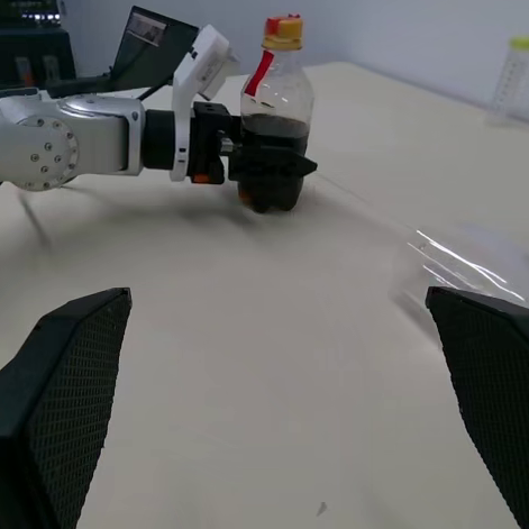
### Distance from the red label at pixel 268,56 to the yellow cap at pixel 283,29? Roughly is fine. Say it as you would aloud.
two centimetres

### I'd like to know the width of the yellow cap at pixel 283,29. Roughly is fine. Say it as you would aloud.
three centimetres

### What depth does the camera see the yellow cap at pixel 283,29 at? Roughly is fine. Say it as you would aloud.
thirty-five centimetres

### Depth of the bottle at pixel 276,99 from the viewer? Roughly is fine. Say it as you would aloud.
thirty-six centimetres

